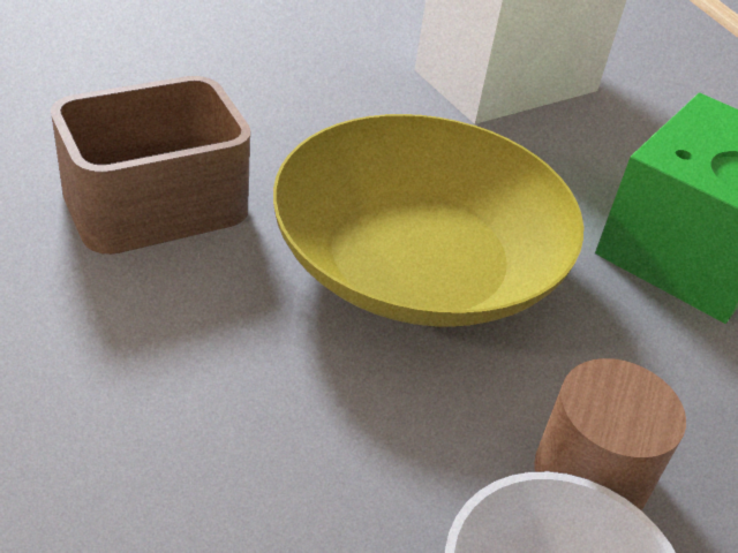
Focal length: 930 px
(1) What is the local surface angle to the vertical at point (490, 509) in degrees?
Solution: 21
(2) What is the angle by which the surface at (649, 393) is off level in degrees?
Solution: 0
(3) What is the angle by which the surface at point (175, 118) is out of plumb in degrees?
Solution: 0
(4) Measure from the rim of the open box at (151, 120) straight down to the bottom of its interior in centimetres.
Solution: 4.4
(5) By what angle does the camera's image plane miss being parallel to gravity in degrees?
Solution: 43
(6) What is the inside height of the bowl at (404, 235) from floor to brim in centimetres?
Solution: 3.0
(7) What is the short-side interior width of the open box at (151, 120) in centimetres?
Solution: 5.4
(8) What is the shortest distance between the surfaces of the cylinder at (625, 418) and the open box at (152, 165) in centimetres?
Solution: 18.0
